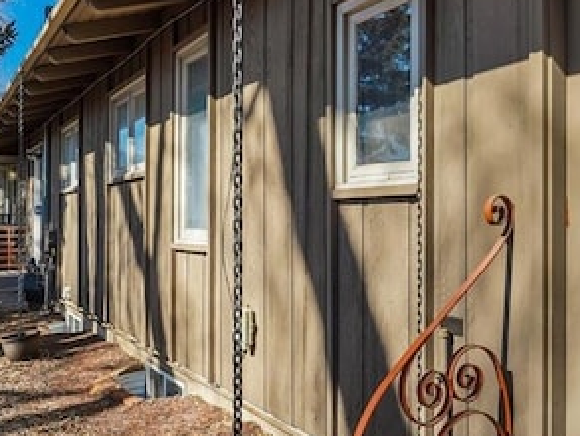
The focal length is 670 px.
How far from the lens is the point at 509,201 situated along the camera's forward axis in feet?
7.11

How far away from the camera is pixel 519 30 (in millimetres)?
2156

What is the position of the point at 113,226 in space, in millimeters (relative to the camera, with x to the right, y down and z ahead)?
(-1772, 91, 6801)

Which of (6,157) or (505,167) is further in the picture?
(6,157)

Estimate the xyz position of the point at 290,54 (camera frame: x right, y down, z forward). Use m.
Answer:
(0.00, -0.86, 3.54)

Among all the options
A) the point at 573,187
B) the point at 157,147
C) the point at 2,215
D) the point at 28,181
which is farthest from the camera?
the point at 2,215

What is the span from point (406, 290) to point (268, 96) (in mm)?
1608

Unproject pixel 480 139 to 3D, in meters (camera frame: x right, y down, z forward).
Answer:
(0.66, -0.27, 2.30)

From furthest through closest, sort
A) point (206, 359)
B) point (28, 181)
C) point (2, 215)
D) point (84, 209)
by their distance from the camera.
point (2, 215), point (28, 181), point (84, 209), point (206, 359)

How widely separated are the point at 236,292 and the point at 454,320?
2.99 feet

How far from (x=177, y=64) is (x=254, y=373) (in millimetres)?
2457

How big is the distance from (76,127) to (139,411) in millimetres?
5301

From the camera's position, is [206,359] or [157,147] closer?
[206,359]

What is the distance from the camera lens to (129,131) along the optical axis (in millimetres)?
6462

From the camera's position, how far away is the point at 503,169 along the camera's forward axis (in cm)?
220

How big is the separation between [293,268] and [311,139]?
26.6 inches

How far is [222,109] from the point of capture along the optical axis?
13.9 ft

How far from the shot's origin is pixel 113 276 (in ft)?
22.5

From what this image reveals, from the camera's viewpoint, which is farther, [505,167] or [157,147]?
[157,147]

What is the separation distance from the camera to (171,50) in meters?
5.17

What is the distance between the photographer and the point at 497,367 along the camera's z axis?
2.14m

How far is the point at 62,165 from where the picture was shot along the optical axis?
992cm

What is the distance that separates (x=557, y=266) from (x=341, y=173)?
1205 millimetres
